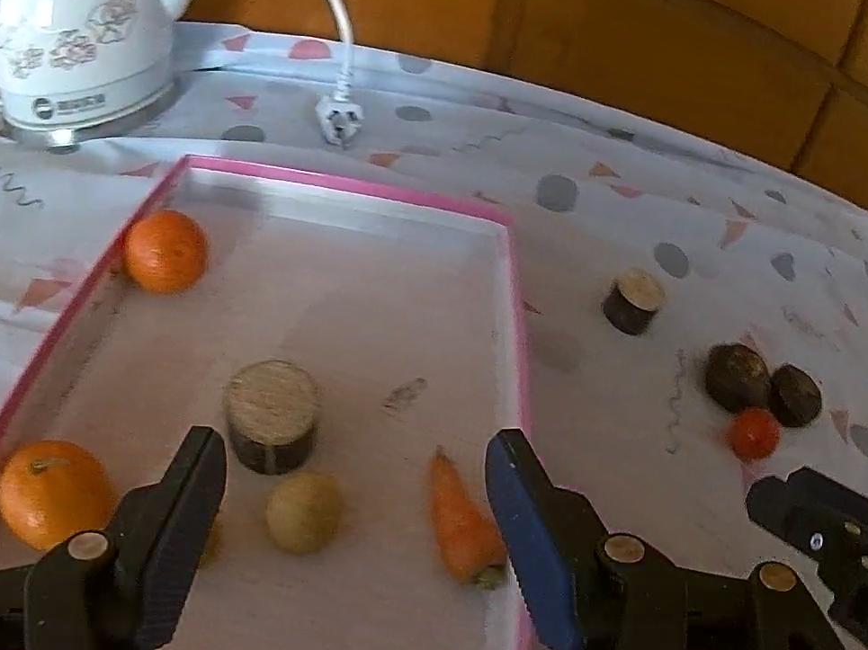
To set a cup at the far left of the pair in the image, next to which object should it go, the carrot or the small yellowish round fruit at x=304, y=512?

The small yellowish round fruit

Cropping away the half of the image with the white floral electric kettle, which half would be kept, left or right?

Right

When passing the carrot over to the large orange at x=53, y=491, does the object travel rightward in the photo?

No

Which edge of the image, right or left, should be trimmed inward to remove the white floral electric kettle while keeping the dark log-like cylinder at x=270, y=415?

Left

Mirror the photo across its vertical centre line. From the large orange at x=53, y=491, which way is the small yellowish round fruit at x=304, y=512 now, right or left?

Left

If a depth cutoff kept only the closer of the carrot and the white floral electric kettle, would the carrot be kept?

Yes

